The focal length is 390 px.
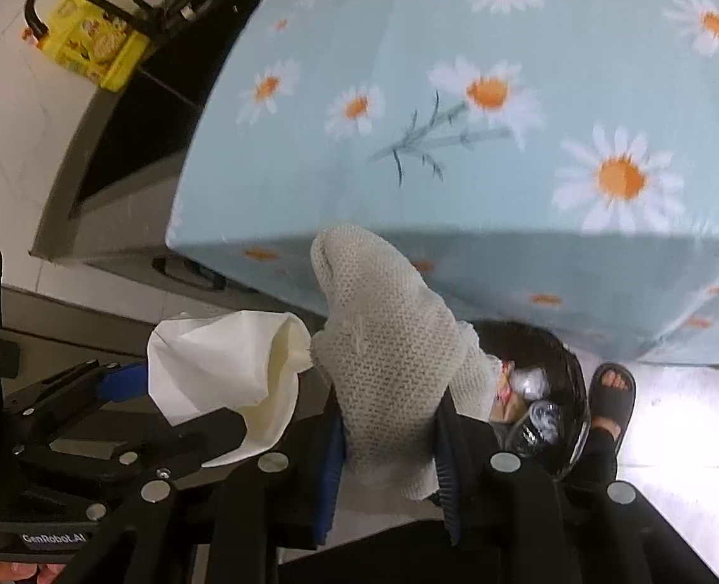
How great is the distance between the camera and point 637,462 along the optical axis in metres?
0.70

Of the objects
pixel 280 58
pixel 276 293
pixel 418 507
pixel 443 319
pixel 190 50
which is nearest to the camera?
pixel 443 319

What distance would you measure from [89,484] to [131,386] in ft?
0.34

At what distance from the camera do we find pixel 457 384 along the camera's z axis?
0.11 meters

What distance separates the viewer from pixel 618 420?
0.72 meters

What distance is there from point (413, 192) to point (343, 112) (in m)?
0.08

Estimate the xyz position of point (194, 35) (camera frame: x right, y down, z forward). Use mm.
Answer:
(-278, -420, 493)

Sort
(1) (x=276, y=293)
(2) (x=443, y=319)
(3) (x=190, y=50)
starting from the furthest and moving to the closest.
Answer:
(3) (x=190, y=50) → (1) (x=276, y=293) → (2) (x=443, y=319)

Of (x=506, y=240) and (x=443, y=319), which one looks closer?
(x=443, y=319)

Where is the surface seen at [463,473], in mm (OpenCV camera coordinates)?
(22, 39, 75)

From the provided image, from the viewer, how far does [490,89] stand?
0.16m

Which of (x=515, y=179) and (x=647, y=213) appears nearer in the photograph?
(x=647, y=213)

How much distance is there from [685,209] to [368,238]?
123mm

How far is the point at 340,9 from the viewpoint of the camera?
247mm

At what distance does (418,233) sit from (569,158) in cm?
7.3

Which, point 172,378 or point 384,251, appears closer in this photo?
point 384,251

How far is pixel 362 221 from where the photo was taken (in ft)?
0.59

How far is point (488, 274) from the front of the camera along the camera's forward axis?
208 mm

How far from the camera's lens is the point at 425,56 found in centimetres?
18.8

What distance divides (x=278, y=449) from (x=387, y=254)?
7.1 cm

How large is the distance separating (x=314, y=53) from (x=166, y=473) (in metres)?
0.27

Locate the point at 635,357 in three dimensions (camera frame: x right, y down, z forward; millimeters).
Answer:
(371, 89, 422)

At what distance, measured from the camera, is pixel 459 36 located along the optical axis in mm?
179
